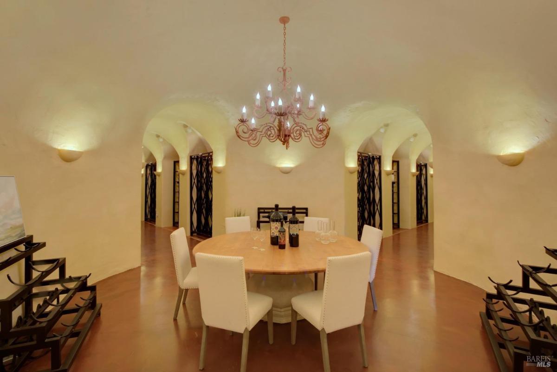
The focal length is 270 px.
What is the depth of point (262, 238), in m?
2.908
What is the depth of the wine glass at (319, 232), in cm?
281.1
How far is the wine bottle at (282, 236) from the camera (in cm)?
243.2
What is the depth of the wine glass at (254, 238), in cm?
287.0
